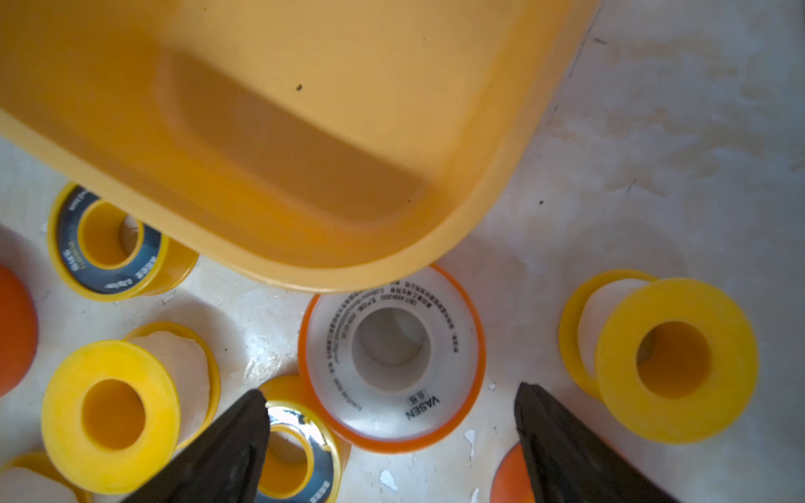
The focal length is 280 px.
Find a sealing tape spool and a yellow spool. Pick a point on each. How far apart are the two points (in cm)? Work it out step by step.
Sealing tape spool: at (392, 404), depth ≈ 11.1 cm
Yellow spool: at (677, 397), depth ≈ 10.6 cm
Difference in the image plane ≈ 10.8 cm
Depth difference = 11.1 - 10.6 = 0.5 cm
Total distance = √(difference in the image plane² + depth difference²) = √(10.8² + 0.5²) = 10.8 cm
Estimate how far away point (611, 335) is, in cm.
10.5
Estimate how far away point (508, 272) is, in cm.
13.2
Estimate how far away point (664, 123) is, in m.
0.13
